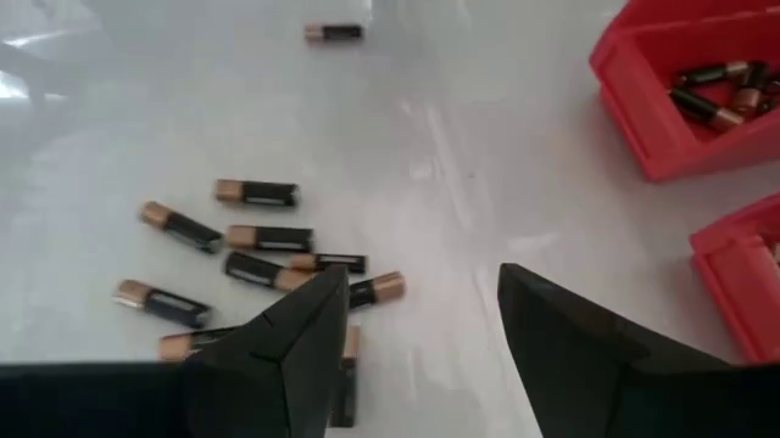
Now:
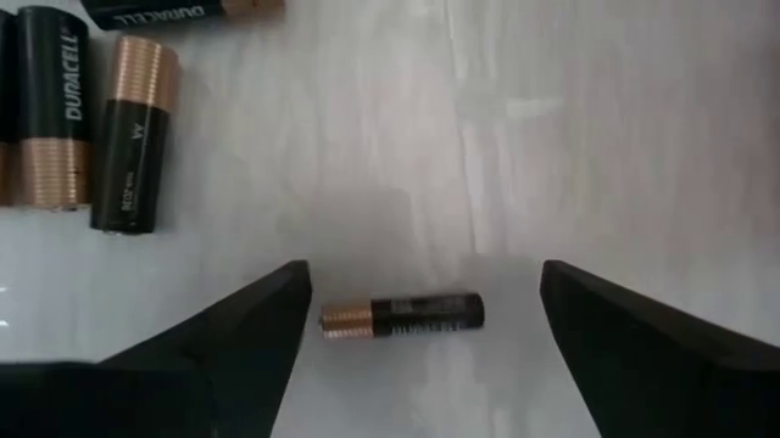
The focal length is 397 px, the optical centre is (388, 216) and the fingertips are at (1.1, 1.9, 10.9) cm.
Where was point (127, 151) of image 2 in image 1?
[343, 383]
